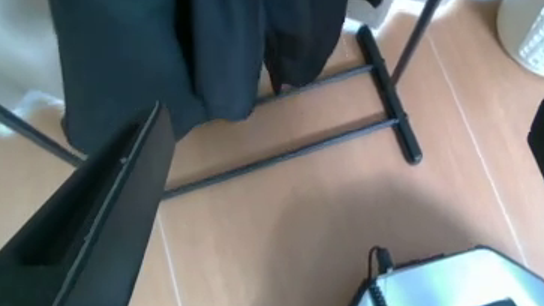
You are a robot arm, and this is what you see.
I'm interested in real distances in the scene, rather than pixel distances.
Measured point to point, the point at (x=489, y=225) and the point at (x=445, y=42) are 0.53 meters apart.
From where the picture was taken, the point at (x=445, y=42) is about 1.35 meters away.
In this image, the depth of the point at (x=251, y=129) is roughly 1.30 meters.
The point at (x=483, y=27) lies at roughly 1.36 meters from the camera.
